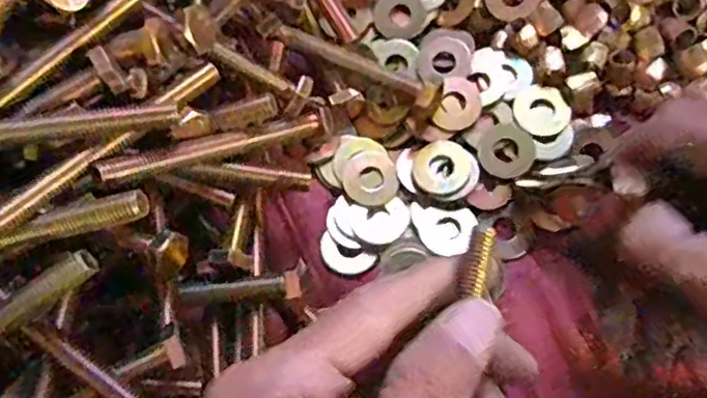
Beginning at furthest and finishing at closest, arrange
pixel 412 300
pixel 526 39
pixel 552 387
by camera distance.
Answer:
pixel 526 39 → pixel 552 387 → pixel 412 300

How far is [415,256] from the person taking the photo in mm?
281

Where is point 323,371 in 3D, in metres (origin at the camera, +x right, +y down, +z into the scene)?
(-0.008, 0.047, 0.185)

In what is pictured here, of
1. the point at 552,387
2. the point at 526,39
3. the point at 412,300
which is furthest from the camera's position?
the point at 526,39

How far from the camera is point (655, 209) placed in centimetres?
23.9

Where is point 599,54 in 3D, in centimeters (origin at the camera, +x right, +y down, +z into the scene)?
(10.8, -6.3, 29.8)

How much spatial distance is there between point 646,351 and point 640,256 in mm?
58

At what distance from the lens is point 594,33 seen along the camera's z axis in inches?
11.92

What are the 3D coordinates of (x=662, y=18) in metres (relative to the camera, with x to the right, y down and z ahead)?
(0.139, -0.081, 0.306)

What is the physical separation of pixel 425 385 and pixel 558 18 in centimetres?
18.7

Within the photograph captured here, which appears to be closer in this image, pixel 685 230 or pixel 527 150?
pixel 685 230

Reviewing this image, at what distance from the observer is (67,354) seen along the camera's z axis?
0.221 m

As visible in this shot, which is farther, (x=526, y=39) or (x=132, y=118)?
(x=526, y=39)

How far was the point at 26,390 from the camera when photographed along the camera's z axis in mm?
220

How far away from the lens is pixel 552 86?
0.299 meters

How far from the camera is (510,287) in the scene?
0.285 m

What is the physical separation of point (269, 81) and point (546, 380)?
16.6cm

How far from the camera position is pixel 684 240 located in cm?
23.4

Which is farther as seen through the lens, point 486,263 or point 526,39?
point 526,39

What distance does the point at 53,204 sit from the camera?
0.223 metres

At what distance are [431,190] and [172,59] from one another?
4.57 inches

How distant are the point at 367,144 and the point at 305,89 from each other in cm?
4.1

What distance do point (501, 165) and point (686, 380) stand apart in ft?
0.373
